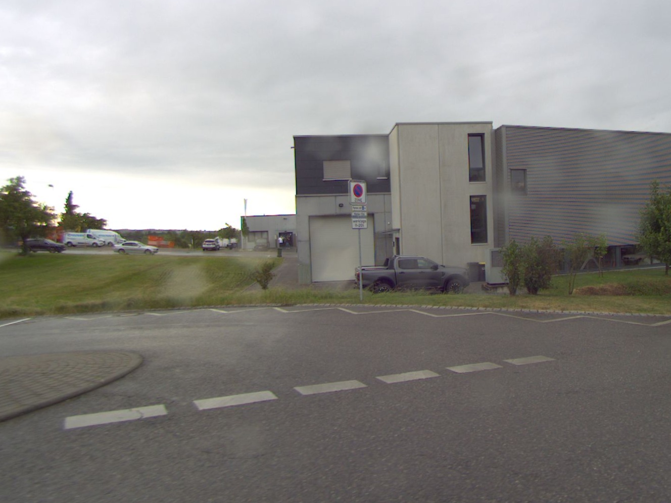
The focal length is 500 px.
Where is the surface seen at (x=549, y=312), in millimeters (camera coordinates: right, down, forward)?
(4772, 1303, 10697)

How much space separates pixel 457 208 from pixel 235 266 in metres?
21.6

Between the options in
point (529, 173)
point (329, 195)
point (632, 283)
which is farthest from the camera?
point (329, 195)

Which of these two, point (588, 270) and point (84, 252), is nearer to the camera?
point (588, 270)

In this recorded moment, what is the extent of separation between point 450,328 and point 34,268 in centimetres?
4003

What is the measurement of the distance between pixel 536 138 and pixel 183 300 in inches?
830

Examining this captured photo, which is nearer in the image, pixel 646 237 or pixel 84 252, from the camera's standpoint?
pixel 646 237

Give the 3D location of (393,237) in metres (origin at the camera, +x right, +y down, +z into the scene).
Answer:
(3.56, -0.82, 29.83)

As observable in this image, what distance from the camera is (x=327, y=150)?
30.8 metres

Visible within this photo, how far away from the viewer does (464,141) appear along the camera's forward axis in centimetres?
2769

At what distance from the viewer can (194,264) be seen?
44.0 metres

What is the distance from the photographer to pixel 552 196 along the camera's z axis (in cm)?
2760

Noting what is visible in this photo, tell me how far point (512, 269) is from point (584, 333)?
5.41 meters

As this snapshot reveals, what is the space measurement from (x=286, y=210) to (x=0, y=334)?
64431 millimetres

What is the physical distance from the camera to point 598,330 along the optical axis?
8516 millimetres

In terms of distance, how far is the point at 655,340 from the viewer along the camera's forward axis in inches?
299

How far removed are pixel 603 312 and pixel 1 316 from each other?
16188 mm

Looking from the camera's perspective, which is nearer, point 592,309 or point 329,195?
point 592,309

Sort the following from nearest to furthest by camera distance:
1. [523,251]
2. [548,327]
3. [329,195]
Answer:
[548,327], [523,251], [329,195]

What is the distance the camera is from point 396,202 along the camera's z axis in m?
27.8

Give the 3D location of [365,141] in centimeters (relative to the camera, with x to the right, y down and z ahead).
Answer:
(190, -660, 3079)

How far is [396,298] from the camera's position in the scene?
45.0ft

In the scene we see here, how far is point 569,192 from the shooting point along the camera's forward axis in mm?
27924
